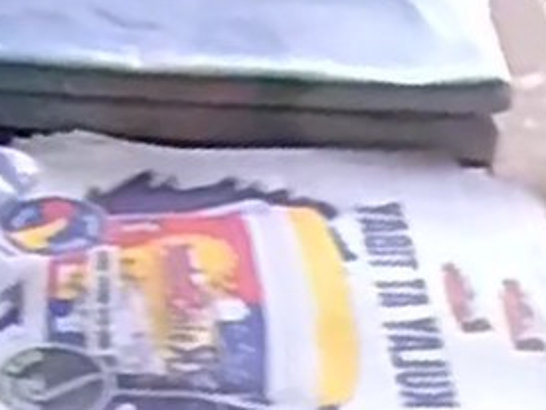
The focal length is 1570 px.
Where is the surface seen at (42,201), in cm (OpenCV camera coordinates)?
(-16.3, -0.3, 110.2)

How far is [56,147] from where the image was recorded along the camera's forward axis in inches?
45.91

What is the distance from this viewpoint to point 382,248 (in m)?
1.098

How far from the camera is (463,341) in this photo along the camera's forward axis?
1008 millimetres

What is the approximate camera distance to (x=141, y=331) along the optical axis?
100.4cm

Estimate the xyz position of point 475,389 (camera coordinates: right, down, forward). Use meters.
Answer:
(0.124, 0.113, 0.977)

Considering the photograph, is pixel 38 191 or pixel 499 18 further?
pixel 499 18

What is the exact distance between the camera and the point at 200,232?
1.107 m

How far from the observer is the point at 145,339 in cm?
99.9

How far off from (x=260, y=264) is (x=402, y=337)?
0.132m

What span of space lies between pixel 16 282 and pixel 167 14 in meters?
0.392

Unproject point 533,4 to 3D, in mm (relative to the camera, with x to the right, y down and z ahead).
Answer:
(229, -177, 1424)

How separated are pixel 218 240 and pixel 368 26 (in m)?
0.304

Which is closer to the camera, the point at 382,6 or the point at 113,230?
the point at 113,230

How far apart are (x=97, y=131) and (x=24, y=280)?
0.191 metres

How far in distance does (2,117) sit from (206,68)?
0.542 ft

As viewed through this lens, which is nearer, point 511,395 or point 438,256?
point 511,395

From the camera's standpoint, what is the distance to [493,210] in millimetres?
1142

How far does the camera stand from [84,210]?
1.101 meters

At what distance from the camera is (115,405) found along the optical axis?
94.2 centimetres

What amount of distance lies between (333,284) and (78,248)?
175mm

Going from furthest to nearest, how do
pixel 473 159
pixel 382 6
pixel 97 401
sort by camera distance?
pixel 382 6 → pixel 473 159 → pixel 97 401

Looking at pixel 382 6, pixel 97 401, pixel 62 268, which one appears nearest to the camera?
pixel 97 401
